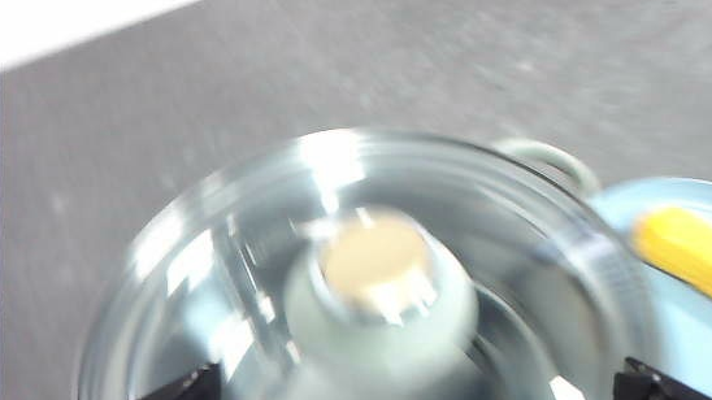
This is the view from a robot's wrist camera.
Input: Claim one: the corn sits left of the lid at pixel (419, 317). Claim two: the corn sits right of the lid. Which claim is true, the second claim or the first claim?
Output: The second claim.
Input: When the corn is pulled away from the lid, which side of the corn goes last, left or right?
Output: Left.
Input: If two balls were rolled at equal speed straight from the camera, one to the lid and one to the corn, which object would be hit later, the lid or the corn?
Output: The corn.
